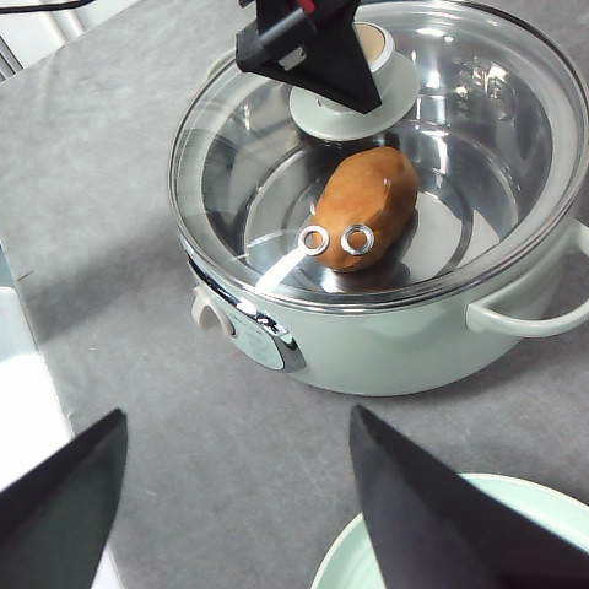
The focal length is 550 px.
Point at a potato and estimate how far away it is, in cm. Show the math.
Location: (371, 189)
Edges: (334, 268), (394, 149)
Apparent size = √((394 − 334)² + (268 − 149)²) = 133 px
Physical size ≈ 8.9 cm
Distance from the camera = focal length × physical size ÷ apparent size = 550 × 8.9 ÷ 133 = 36.8 cm
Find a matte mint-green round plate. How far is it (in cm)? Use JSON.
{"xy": [350, 567], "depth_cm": 32.6}
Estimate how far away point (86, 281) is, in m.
0.51
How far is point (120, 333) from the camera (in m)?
0.47
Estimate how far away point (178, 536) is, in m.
0.38
